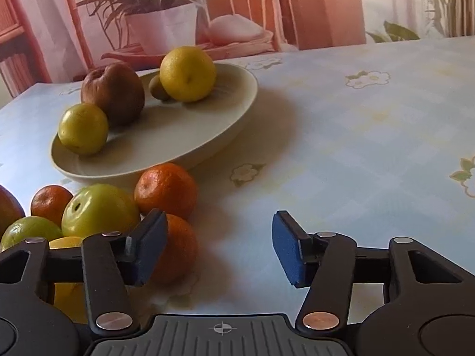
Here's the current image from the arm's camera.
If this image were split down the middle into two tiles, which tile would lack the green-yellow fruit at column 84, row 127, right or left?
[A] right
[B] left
[A]
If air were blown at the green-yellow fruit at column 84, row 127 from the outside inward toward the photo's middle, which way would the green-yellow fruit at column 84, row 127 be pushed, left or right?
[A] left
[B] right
[B]
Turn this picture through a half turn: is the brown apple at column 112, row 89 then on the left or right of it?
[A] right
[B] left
[A]
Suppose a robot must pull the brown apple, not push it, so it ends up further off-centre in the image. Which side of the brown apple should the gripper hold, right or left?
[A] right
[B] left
[B]
